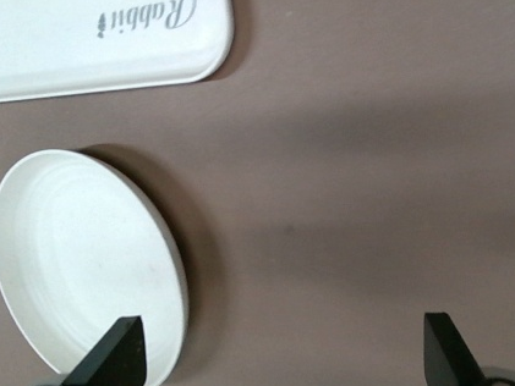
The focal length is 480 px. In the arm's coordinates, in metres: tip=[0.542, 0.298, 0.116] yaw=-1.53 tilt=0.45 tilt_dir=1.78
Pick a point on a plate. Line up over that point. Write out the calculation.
Plate: at (86, 255)
Spot straight below the gripper: (385, 218)
Offset right in the picture ≈ -0.246 m
Offset up in the picture ≈ -0.063 m
Picture right, in the arm's axes = (cos(yaw), sin(yaw)) = (cos(-1.53), sin(-1.53)) = (0.041, -0.999)
Picture up, in the arm's axes = (-sin(yaw), cos(yaw)) = (0.999, 0.041)
Move = offset right × picture right + offset up × picture up = -0.246 × (0.041, -0.999) + (-0.063) × (0.999, 0.041) = (-0.073, 0.243) m
New position = tip + move = (0.542, 0.298) + (-0.073, 0.243) = (0.469, 0.541) m
Length of the move = √((-0.073)² + 0.243²) = 0.254 m
Lined up already (within 0.02 m)? 0.254 ≥ 0.02, so no
